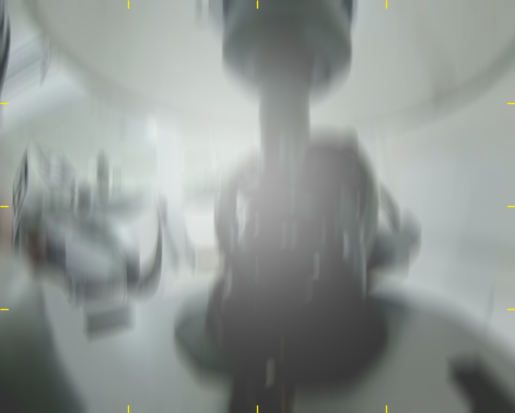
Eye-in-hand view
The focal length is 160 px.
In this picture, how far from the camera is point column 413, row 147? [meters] Depth: 0.249 m.
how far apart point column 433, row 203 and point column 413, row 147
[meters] They're about 0.133 m apart.
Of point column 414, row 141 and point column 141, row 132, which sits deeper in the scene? Looks like point column 141, row 132.
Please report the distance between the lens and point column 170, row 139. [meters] Roughly 1.489 m.
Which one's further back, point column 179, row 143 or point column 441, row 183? Point column 179, row 143.
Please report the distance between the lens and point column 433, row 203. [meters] Point column 433, row 203 sits about 0.230 m away.
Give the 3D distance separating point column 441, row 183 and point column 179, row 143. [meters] Somewhere around 1.850 m.
